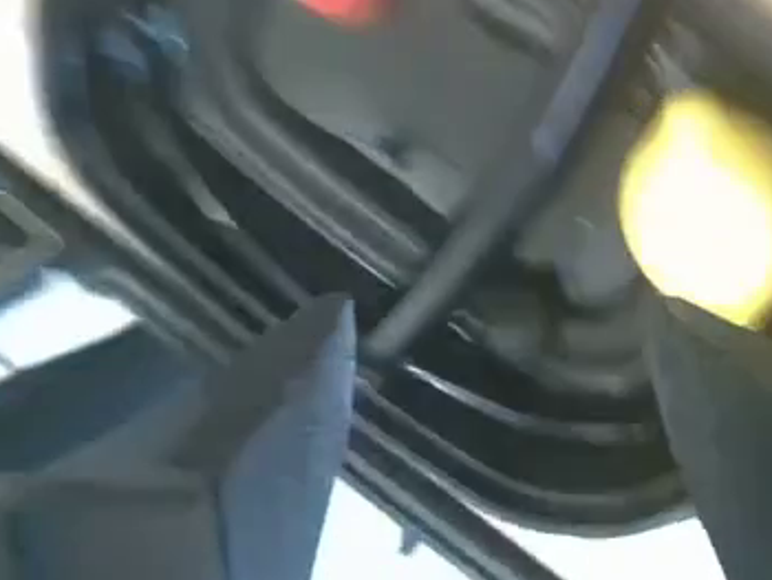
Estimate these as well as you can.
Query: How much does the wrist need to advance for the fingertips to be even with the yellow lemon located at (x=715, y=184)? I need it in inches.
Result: About 2.1 inches along the axis.
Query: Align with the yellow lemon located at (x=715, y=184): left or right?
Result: Confirmed: right.
